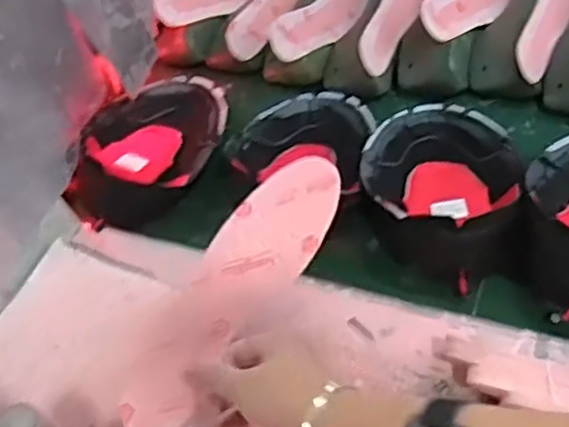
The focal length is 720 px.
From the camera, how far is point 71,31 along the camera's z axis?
847mm

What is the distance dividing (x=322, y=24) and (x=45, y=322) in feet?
1.631

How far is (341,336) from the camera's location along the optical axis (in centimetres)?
71.1

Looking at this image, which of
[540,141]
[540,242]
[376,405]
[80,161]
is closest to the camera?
[376,405]

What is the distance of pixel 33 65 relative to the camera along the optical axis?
794mm

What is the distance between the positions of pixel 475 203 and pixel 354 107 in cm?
22.4

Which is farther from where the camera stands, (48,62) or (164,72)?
(164,72)

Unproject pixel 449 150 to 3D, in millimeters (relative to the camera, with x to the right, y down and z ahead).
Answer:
(184, -70, 789)

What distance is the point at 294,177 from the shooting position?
0.571 m

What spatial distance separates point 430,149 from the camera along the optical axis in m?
0.810

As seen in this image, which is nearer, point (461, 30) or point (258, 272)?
point (258, 272)

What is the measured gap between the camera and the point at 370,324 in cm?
70.8

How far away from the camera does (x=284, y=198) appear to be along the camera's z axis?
0.571 meters

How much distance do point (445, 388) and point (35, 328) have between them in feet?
1.434

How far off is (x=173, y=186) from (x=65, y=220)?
0.426 feet

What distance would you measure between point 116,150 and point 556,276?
55.9cm

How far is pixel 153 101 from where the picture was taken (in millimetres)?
1000

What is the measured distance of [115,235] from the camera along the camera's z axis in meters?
0.891

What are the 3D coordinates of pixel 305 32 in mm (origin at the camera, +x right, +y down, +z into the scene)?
(27, -236, 927)

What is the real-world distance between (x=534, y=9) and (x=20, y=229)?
0.646 m

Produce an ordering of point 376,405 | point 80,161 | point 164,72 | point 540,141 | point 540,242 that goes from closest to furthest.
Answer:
1. point 376,405
2. point 540,242
3. point 540,141
4. point 80,161
5. point 164,72

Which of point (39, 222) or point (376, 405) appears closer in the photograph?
point (376, 405)

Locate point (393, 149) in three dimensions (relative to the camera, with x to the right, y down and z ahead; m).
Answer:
(0.125, -0.073, 0.812)
